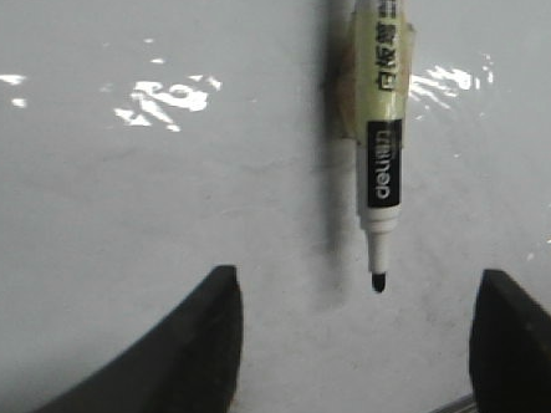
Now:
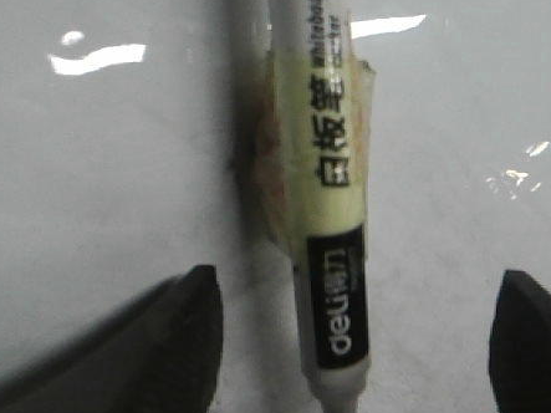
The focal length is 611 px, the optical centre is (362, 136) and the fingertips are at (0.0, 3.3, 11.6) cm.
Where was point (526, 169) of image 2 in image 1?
[525, 133]
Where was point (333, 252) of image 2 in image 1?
[383, 131]
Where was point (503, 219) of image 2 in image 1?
[504, 167]
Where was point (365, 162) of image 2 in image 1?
[406, 83]
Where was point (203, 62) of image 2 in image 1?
[312, 18]
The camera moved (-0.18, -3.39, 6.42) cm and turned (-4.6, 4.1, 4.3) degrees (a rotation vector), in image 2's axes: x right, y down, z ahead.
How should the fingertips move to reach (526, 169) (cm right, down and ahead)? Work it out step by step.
In image 1: (525, 133)
Lens distortion: small
Without the rotation = (525, 133) rotated by (4.6, -4.1, -4.3) degrees = (477, 74)
Shift in y = 74 - 169 = -95 px
Pixels from centre = 74 - 136 = -62 px
Depth = (focal length · move down - pixels from centre · move ahead) / shift = (611 · (-3.39) - (-62) · 6.42) / (-95) = (-2071.29 - (-398.04)) / (-95) = -1673.25 / (-95) = 17.6 cm
Right of the camera = (x - centre x) · depth / focal length = (526 - 362) · 17.6 / 611 = 4.7 cm
Down from the camera = (y - centre y) · depth / focal length = (169 - 136) · 17.6 / 611 = 1.0 cm
From the fingertips = (right, down, depth) - fingertips = (4.7, 1.0, 17.6) - (0.0, 3.3, 11.6) = (4.7, -2.3, 6.0) cm
Between the fingers? no
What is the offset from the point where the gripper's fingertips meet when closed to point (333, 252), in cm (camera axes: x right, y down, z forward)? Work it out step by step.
In image 1: (383, 131)
Lens distortion: small
Without the rotation = (383, 131) rotated by (4.6, -4.1, -4.3) degrees = (337, 82)
Shift in y = 82 - 252 = -170 px
Pixels from centre = 82 - 136 = -54 px
Depth = (focal length · move down - pixels from centre · move ahead) / shift = (611 · (-3.39) - (-54) · 6.42) / (-170) = (-2071.29 - (-346.68)) / (-170) = -1724.61 / (-170) = 10.1 cm
Right of the camera = (x - centre x) · depth / focal length = (333 - 362) · 10.1 / 611 = -0.5 cm
Down from the camera = (y - centre y) · depth / focal length = (252 - 136) · 10.1 / 611 = 1.9 cm
From the fingertips = (right, down, depth) - fingertips = (-0.5, 1.9, 10.1) - (0.0, 3.3, 11.6) = (-0.5, -1.4, -1.5) cm
Between the fingers? no
